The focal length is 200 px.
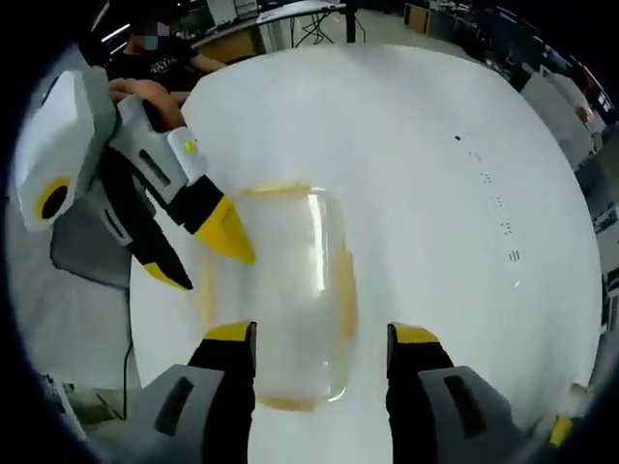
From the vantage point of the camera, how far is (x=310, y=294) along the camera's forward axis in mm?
210

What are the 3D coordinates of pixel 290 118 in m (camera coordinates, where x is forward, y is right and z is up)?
(0.302, -0.045, 0.197)

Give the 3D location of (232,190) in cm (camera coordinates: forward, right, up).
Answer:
(26.3, -11.8, 6.2)

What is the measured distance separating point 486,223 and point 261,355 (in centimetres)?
33.2

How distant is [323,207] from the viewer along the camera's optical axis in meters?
0.241

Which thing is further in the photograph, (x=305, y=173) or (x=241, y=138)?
(x=241, y=138)

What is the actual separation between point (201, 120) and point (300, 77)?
0.236 m

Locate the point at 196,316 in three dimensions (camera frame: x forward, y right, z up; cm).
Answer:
(21.1, -15.2, -10.3)

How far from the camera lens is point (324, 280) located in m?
0.213

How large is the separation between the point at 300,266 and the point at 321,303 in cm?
4.6

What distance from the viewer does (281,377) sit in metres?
0.182

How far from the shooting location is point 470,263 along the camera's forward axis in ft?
0.653

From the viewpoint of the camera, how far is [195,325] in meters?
0.207

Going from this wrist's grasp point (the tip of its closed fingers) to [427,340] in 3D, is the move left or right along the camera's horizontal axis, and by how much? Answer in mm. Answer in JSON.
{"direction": "right", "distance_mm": 34}

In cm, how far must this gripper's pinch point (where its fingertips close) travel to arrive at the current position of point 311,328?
8.4

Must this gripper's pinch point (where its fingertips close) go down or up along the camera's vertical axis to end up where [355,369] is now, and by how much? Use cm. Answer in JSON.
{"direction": "down", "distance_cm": 8.6}

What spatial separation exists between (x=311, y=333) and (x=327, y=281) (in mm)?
58

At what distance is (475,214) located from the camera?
0.218 metres

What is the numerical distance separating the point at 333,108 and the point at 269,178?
0.172m

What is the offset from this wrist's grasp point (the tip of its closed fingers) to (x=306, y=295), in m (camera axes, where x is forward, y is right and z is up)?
(0.082, -0.023, -0.008)

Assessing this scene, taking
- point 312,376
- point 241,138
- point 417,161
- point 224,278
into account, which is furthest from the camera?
point 241,138

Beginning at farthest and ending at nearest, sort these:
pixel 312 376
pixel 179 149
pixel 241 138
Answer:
1. pixel 241 138
2. pixel 312 376
3. pixel 179 149

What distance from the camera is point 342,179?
251mm

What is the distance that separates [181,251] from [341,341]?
0.239m

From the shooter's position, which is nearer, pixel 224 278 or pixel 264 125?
pixel 224 278

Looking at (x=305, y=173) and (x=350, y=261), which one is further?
(x=305, y=173)

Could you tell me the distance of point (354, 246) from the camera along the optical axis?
0.728ft
